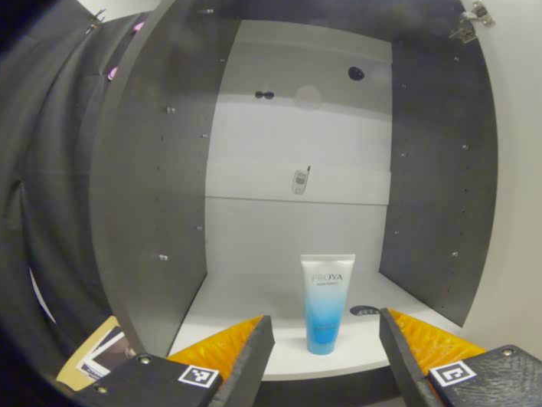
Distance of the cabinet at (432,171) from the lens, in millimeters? 335
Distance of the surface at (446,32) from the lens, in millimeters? 236
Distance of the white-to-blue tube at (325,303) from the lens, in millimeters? 219
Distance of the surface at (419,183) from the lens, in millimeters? 374
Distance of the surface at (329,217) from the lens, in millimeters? 483
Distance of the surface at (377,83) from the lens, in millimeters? 465
